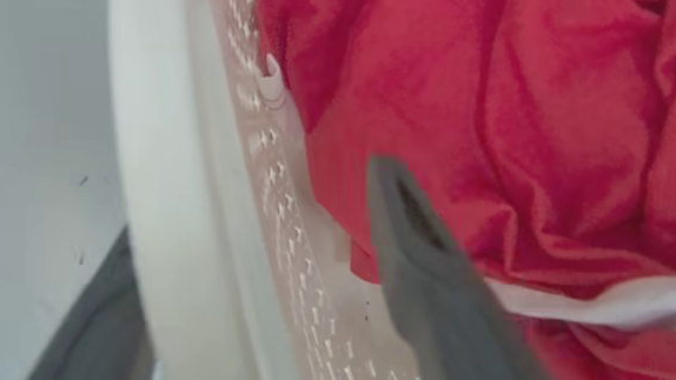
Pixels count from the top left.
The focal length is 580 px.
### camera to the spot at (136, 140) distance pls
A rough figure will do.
6 centimeters from the camera.

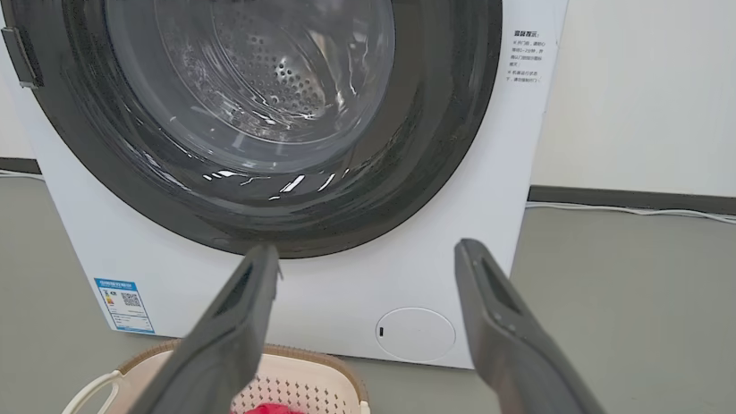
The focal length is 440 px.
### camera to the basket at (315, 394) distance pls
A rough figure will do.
53 centimeters from the camera.

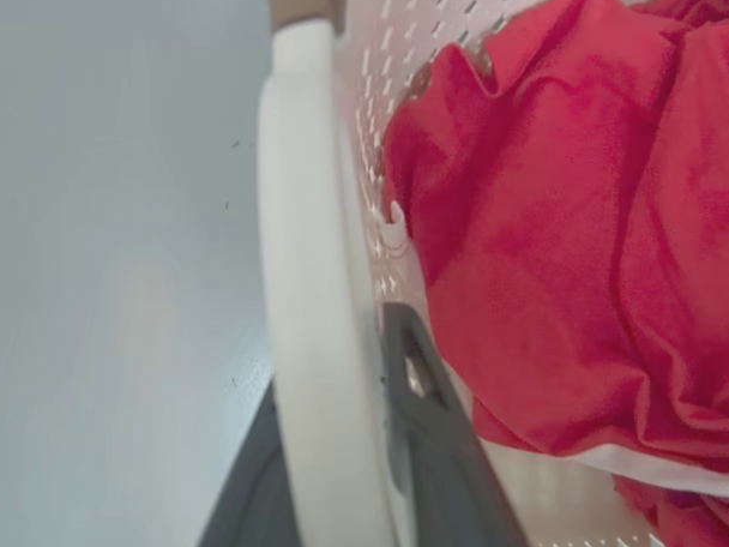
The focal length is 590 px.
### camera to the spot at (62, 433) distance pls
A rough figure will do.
22 centimeters from the camera.

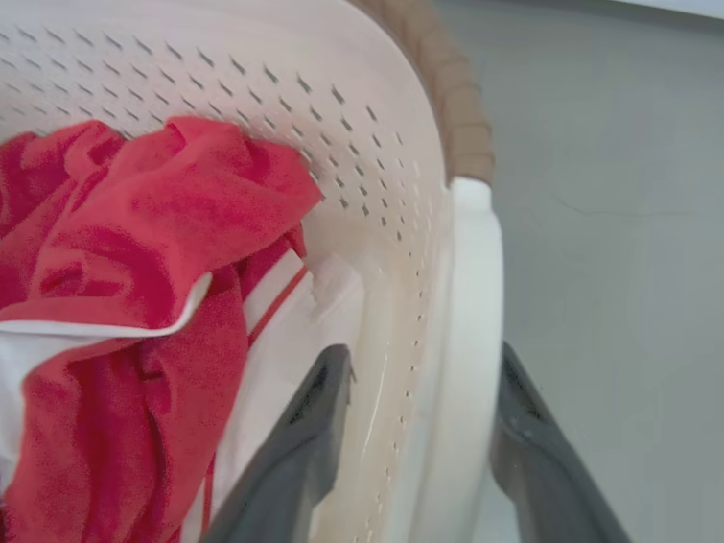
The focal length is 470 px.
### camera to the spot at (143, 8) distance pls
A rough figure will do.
14 centimeters from the camera.

